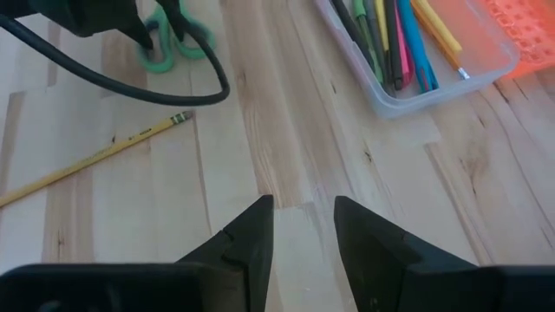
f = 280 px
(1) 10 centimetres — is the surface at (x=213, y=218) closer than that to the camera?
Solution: No.
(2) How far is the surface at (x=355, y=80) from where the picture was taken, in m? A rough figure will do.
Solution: The camera is 0.28 metres from the surface at (x=355, y=80).
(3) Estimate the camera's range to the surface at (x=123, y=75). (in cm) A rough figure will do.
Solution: It's 29 centimetres away.
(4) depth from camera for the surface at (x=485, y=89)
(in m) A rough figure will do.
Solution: It's roughly 0.28 metres from the lens.
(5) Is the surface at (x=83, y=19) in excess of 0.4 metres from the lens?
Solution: No.
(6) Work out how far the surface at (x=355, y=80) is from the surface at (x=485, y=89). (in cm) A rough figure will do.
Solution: Approximately 13 centimetres.
